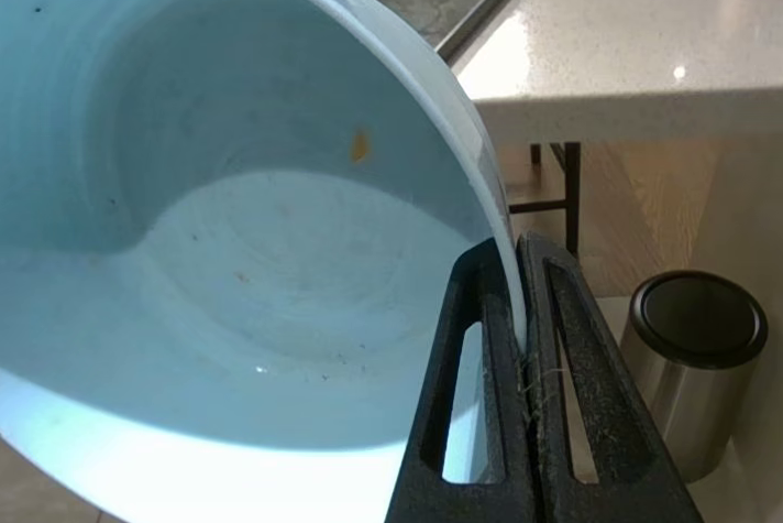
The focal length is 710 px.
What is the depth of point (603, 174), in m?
1.90
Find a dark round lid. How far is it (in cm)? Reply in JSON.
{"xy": [695, 314], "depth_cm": 108.0}
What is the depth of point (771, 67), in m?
0.52
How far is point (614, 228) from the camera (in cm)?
174.4
